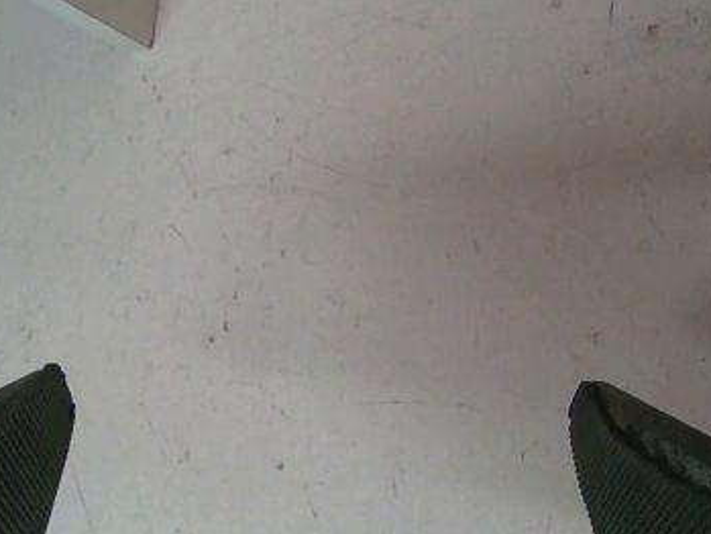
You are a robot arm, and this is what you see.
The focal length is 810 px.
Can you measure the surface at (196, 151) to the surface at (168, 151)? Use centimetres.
1.2

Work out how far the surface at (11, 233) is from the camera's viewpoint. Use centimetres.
29.3

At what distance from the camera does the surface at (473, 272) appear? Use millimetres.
208

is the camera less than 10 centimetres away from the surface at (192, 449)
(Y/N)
N

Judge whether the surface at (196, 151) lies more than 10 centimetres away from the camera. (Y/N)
Y

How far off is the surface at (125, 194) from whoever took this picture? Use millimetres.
269

